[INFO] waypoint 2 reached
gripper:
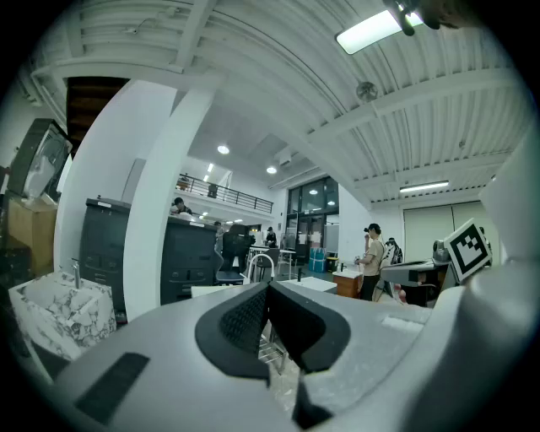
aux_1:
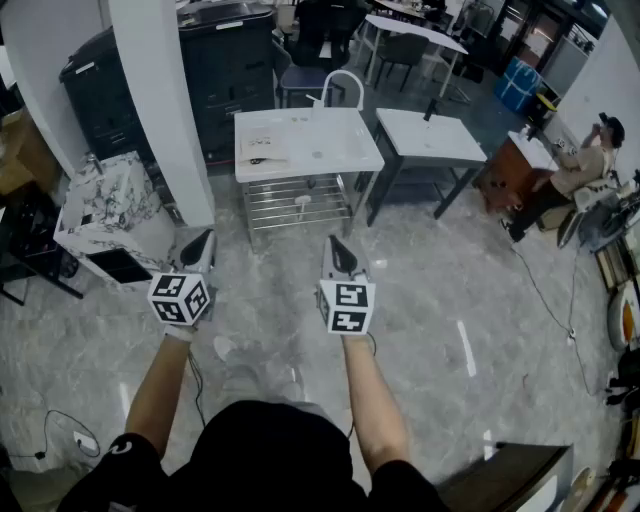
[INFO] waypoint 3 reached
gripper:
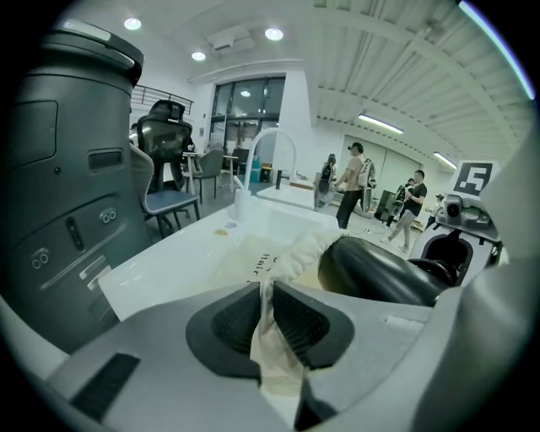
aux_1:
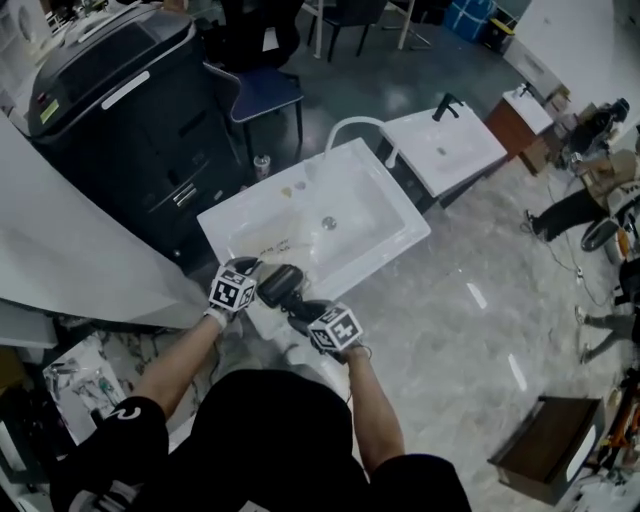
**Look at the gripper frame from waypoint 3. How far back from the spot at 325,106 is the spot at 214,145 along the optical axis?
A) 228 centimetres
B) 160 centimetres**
A

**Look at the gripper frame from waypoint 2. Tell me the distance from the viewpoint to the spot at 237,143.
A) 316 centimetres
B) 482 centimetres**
B

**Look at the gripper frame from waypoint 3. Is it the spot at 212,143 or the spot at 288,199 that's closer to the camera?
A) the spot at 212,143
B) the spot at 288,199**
B

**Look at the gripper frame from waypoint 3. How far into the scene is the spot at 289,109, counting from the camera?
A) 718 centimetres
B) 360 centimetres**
B

